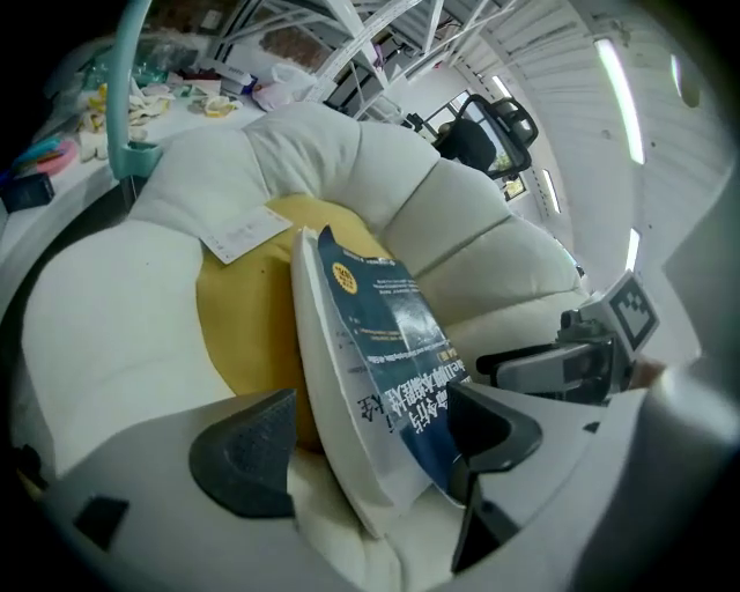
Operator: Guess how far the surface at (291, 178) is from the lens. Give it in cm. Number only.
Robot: 20.5
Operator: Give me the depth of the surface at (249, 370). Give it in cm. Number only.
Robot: 11.6
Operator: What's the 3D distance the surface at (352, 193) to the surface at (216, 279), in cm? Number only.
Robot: 25.0
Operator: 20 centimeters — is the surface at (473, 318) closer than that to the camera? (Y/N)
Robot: N
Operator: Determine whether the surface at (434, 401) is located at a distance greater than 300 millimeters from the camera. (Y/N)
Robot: N
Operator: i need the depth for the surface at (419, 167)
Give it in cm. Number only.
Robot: 31.9
